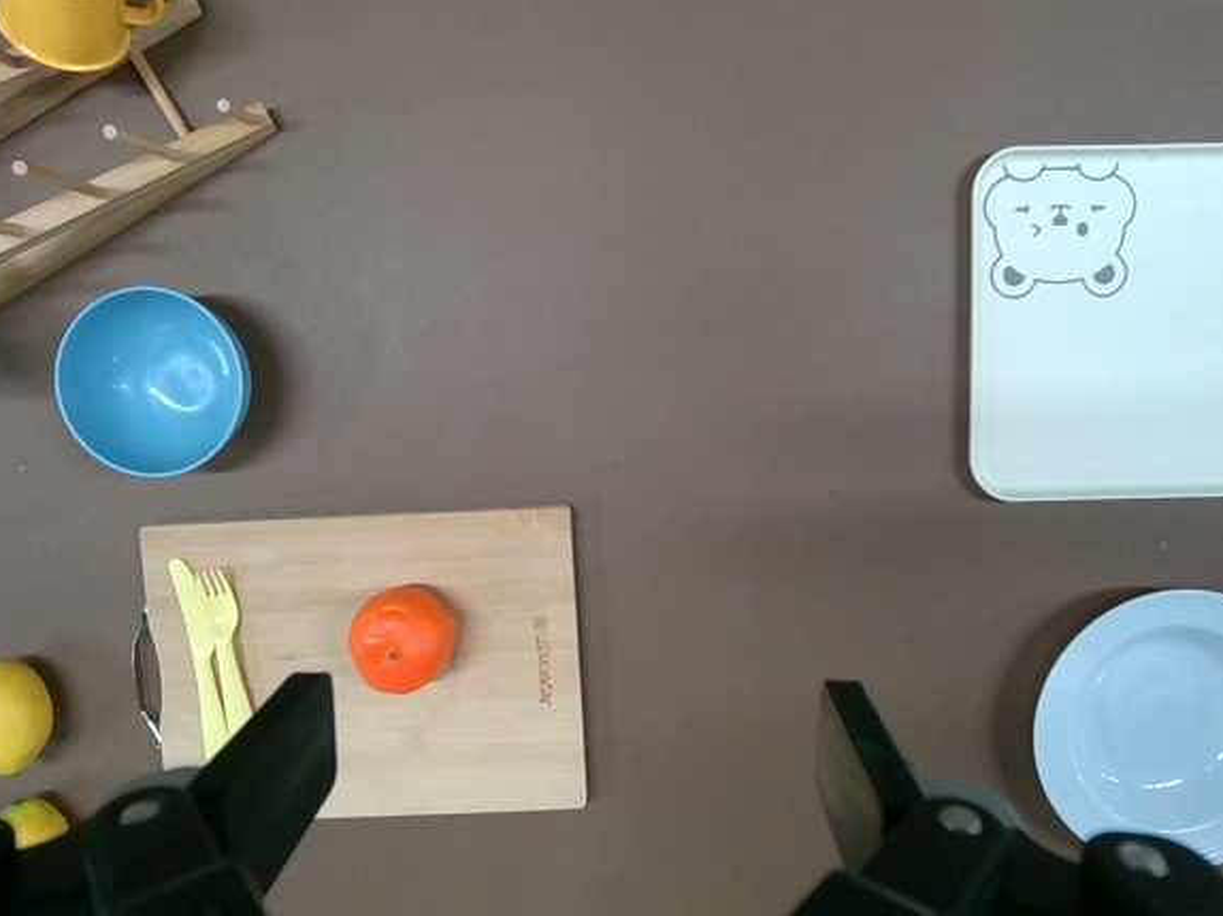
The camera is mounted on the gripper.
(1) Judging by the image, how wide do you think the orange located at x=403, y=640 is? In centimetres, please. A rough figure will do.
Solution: About 8 centimetres across.
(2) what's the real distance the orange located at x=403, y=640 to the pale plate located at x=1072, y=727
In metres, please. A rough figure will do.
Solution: It comes to 0.51 metres.
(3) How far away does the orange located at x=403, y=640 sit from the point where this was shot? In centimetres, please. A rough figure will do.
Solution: Estimated at 58 centimetres.
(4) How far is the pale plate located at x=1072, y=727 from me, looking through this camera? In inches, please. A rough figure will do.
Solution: Somewhere near 25 inches.
